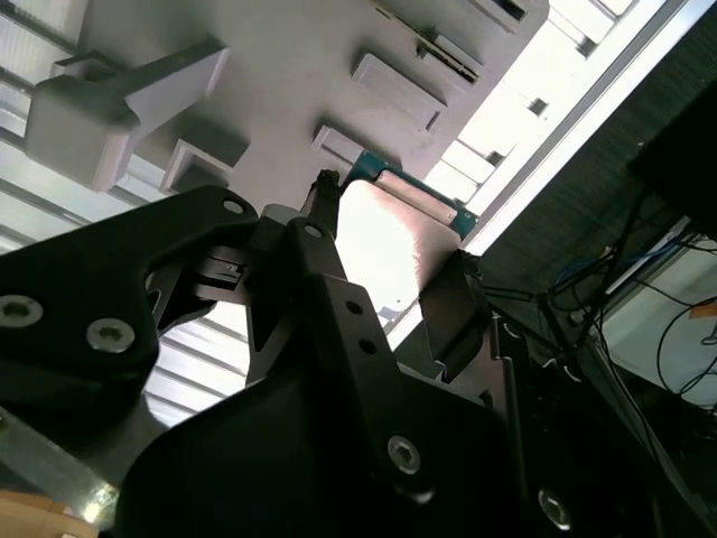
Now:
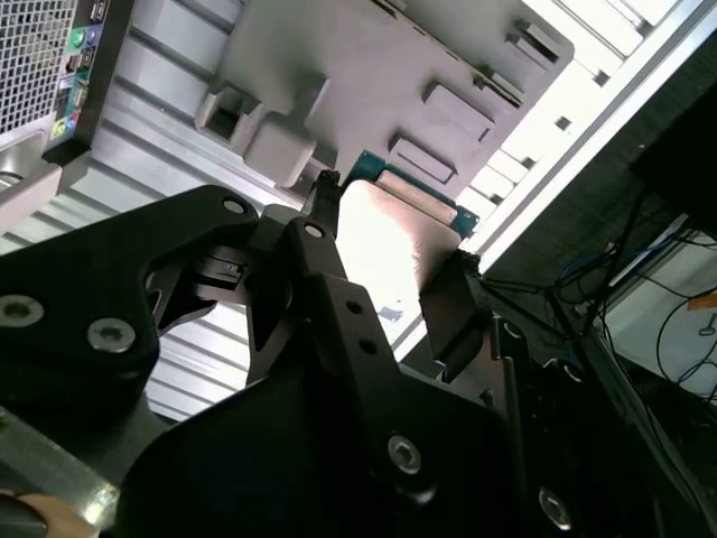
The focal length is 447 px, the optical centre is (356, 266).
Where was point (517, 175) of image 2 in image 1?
[480, 173]
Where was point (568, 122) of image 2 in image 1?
[544, 105]
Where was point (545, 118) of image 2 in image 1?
[514, 99]
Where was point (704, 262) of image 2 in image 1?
[707, 268]
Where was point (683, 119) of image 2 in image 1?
[685, 114]
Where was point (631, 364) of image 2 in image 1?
[629, 374]
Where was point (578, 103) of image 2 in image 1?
[557, 80]
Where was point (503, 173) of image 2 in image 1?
[463, 170]
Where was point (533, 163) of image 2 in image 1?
[501, 158]
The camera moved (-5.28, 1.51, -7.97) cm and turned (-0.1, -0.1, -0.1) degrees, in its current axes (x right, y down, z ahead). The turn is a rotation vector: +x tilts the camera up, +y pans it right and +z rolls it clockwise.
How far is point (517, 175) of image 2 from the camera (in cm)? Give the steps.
Same point in image 1: (480, 173)
Lens distortion: small
Corrected for the turn = (480, 173) rotated by (0.1, 0.1, 0.1) degrees = (481, 172)
Parallax in x = 481 − 517 = -36 px
Pixels from centre = 481 − 356 = 125 px
Depth = (focal length × move right − pixels from centre × move ahead) ÷ parallax = (447 × (-5.28) − 125 × (-7.97)) ÷ (-36) = (-2360.16 − (-996.25)) ÷ (-36) = -1363.91 ÷ (-36) = 37.9 cm
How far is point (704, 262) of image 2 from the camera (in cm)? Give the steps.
Same point in image 1: (707, 268)
Lens distortion: small
Corrected for the turn = (707, 268) rotated by (0.1, 0.1, 0.1) degrees = (708, 268)
Parallax in y = 268 − 262 = 6 px, too small to triangulate
Estimated depth ≈ 122.7 cm
